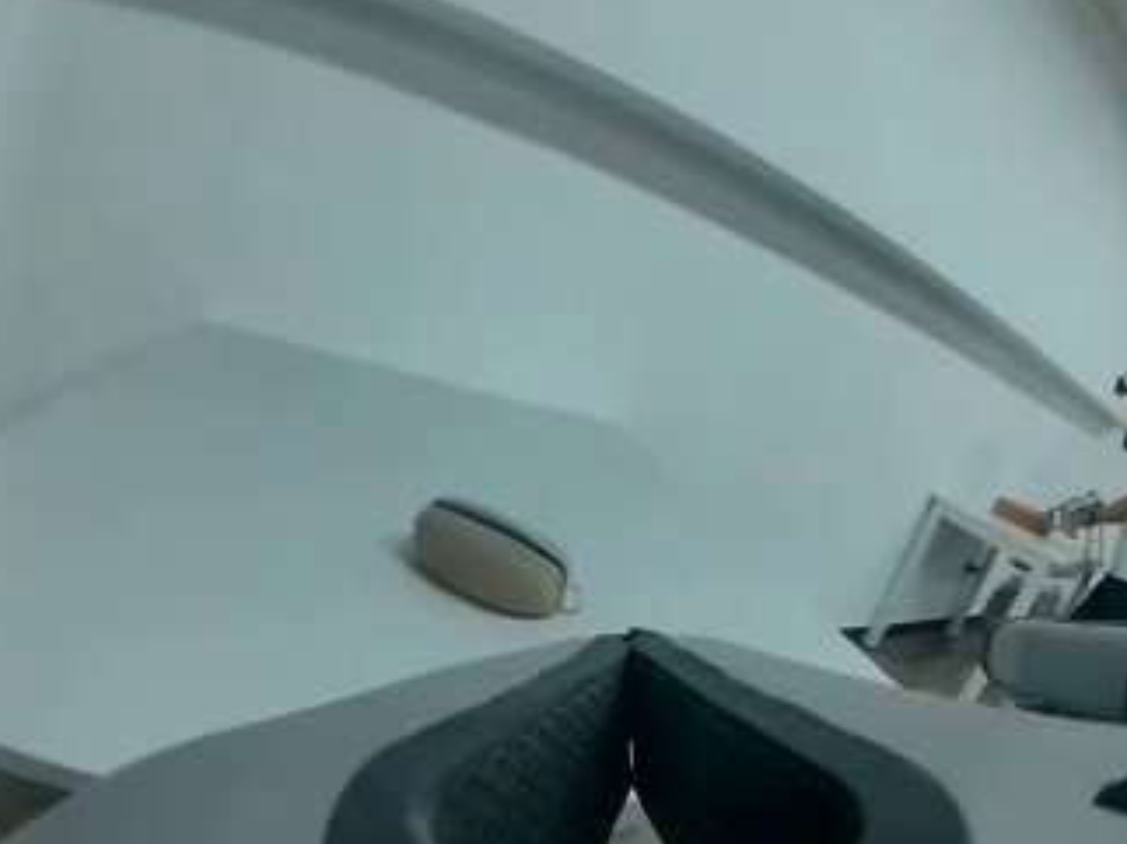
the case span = 18 cm
